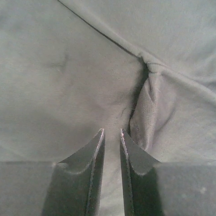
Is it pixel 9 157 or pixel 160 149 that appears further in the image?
pixel 160 149

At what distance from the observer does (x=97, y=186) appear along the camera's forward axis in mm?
79

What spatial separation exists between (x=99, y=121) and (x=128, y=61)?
2.72 inches

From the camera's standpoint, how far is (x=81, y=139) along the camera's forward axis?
19.3cm

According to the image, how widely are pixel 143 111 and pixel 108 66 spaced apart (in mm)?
57

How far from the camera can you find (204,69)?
18.5cm

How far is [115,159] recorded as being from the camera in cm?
20.7

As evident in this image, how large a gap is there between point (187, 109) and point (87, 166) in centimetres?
16.1

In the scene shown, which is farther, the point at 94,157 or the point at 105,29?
the point at 105,29

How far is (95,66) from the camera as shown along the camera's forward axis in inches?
6.74

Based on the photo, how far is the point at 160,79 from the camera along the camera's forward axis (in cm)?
17.8

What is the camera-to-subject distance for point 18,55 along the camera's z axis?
160 millimetres

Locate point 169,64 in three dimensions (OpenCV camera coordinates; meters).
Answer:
(0.064, -0.044, 0.180)

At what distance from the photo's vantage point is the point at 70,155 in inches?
7.80

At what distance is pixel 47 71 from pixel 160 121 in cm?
12.9

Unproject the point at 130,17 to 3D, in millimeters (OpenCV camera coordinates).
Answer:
(21, -83, 161)
